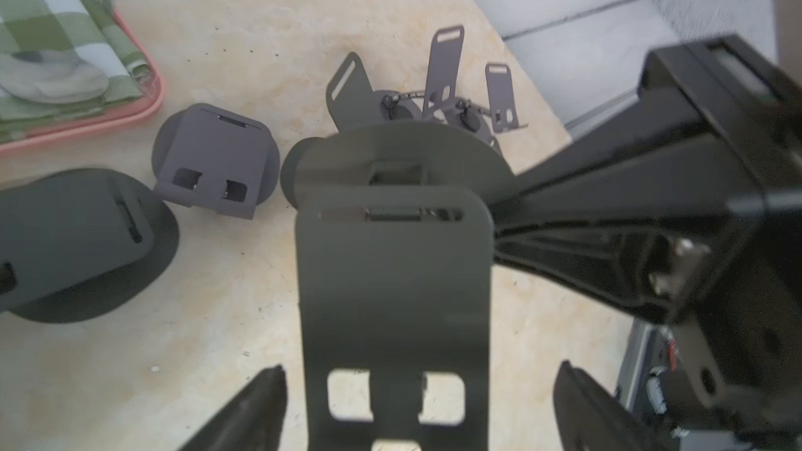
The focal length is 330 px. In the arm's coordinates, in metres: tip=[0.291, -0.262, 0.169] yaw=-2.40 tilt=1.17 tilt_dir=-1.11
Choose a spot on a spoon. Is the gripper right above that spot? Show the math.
Spoon: at (58, 79)
Going straight down, the gripper lands at: (274, 410)
Error right in the image ≈ -0.166 m
Error up in the image ≈ 0.149 m
Image right, in the arm's axes = (cos(yaw), sin(yaw)) = (cos(-2.40), sin(-2.40)) = (-0.737, -0.675)
Image up, in the arm's axes = (-sin(yaw), cos(yaw)) = (0.675, -0.737)
Move = error right × image right + error up × image up = -0.166 × (-0.737, -0.675) + 0.149 × (0.675, -0.737) = (0.223, 0.002) m
New position = tip + move = (0.291, -0.262) + (0.223, 0.002) = (0.514, -0.260) m
Distance to move = √(0.223² + 0.002²) = 0.223 m
Lined up (within 0.02 m)? 0.223 ≥ 0.02, so no
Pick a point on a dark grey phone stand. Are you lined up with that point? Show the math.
Dark grey phone stand: at (215, 153)
Going straight down, the gripper lands at: (274, 410)
Error right in the image ≈ -0.078 m
Error up in the image ≈ 0.141 m
Image right, in the arm's axes = (cos(yaw), sin(yaw)) = (cos(-2.40), sin(-2.40)) = (-0.737, -0.675)
Image up, in the arm's axes = (-sin(yaw), cos(yaw)) = (0.675, -0.737)
Move = error right × image right + error up × image up = -0.078 × (-0.737, -0.675) + 0.141 × (0.675, -0.737) = (0.153, -0.051) m
New position = tip + move = (0.291, -0.262) + (0.153, -0.051) = (0.444, -0.313) m
Distance to move = √(0.153² + (-0.051)²) = 0.161 m
Lined up (within 0.02 m)? 0.161 ≥ 0.02, so no
